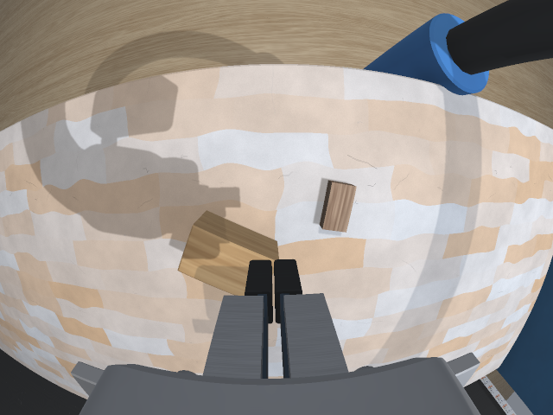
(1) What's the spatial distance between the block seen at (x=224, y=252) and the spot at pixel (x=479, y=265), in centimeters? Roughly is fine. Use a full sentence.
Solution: The straight-line distance between the block seen at (x=224, y=252) and the spot at pixel (x=479, y=265) is 32 cm.
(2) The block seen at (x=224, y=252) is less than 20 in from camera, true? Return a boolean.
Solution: true
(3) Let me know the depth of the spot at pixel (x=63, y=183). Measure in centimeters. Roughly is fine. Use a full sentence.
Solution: The spot at pixel (x=63, y=183) appears at a camera distance of 19 cm.
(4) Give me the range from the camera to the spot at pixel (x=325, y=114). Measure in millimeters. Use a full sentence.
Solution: The spot at pixel (x=325, y=114) appears at a camera distance of 186 mm.
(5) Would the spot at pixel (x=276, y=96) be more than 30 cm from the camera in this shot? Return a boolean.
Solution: false
